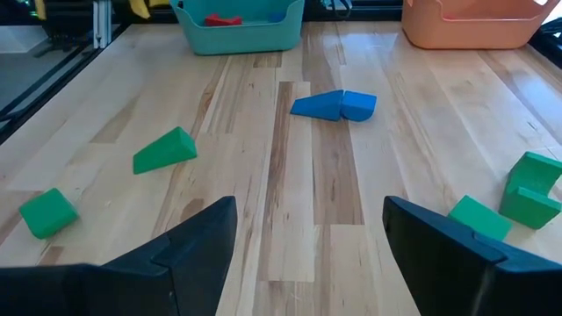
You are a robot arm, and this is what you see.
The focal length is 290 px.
Which way does the blue block seen at (319, 106) slide in the picture if it's pulled toward the small green block seen at (469, 213), left or right?
right

Horizontally speaking, is the blue block seen at (319, 106) between the small green block seen at (469, 213) and the left edge of the image?
yes

Would the small green block seen at (469, 213) need a longer hook than the blue block seen at (319, 106) to pull it in to the camera?
no

